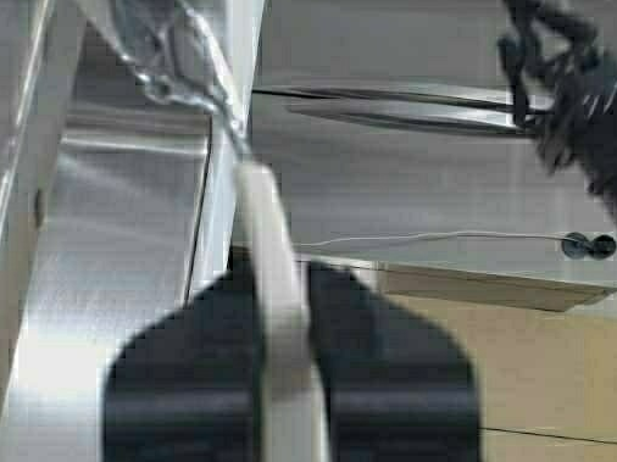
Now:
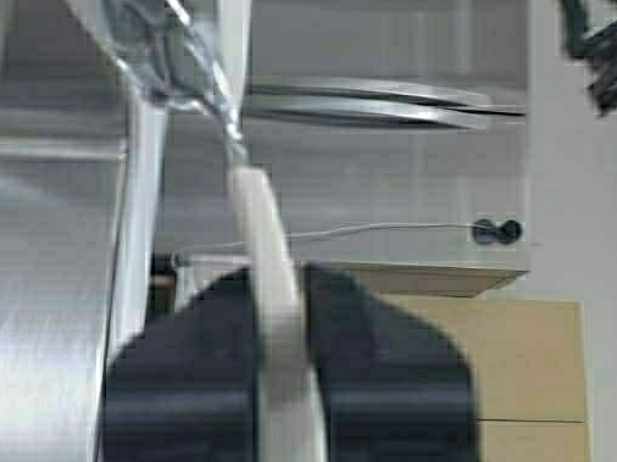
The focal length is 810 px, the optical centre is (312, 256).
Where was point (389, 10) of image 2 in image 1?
[494, 17]
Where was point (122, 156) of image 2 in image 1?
[204, 152]
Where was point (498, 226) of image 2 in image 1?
[590, 240]
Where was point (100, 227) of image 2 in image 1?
[182, 218]
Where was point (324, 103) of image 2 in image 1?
[422, 108]
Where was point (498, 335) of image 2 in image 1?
[586, 353]
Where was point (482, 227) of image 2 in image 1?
[573, 240]
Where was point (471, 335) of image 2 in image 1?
[558, 351]
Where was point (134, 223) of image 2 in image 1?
[215, 216]
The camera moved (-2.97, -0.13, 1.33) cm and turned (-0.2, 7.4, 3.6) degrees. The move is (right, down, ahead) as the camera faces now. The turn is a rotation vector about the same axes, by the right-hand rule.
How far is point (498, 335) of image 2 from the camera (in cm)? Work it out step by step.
Same point in image 1: (586, 353)
Lens distortion: small
With the camera's turn undone = (586, 353) rotated by (0.2, -7.4, -3.6) degrees = (479, 333)
Disparity in x = 479 − 498 = -19 px
Pixels from centre = 479 − 312 = 167 px
Depth = (focal length × move right − pixels from centre × move ahead) ÷ disparity = (810 × (-2.97) − 167 × 1.33) ÷ (-19) = (-2405.7 − 222.11) ÷ (-19) = -2627.81 ÷ (-19) = 138.3 cm
